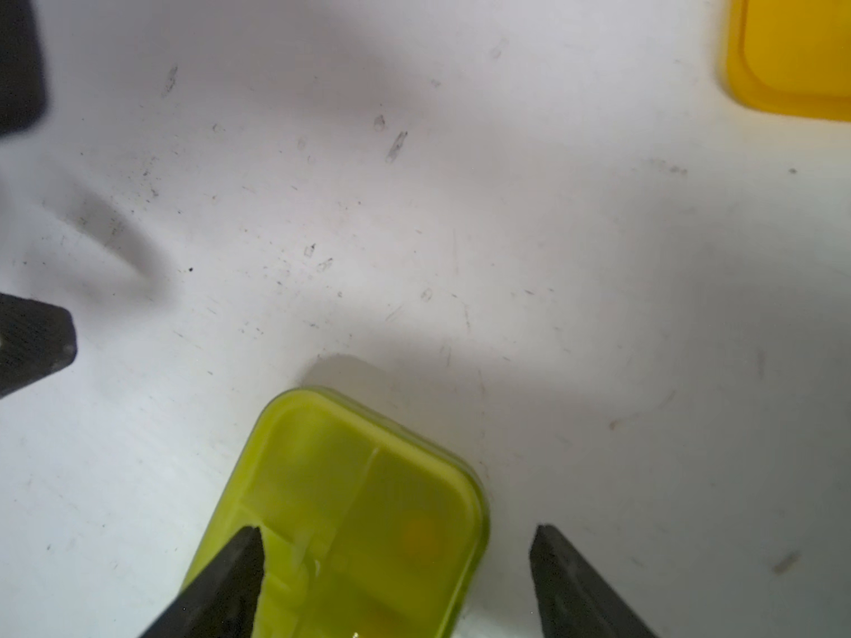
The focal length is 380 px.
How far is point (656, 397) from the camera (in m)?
0.107
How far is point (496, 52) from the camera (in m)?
0.126
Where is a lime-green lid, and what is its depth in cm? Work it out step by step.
Position in the image: (367, 509)
Opposite edges: (220, 501), (460, 604)
Span in pixels = √((460 - 220)² + (604 - 501)²) = 261 px
Real span ≈ 7.1 cm
Distance from the camera = focal length · real span / span in pixels = 380 · 7.1 / 261 = 10.3 cm
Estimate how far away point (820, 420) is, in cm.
10.0
